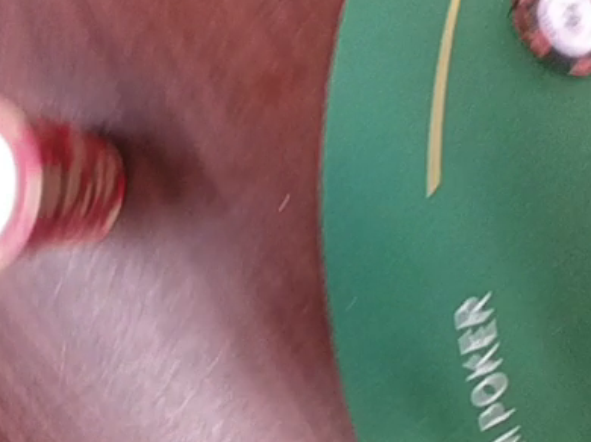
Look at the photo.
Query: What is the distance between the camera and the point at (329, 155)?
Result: About 16.0 cm.
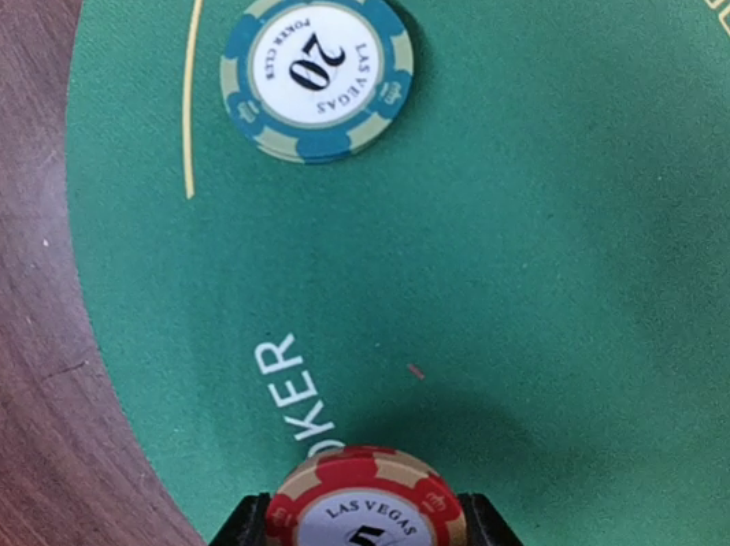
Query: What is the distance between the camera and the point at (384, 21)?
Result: About 8.5 cm.
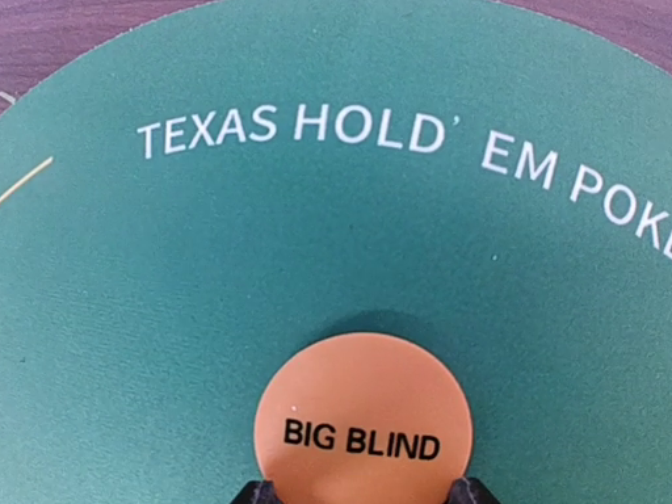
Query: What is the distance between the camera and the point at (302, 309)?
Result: About 10.4 cm.
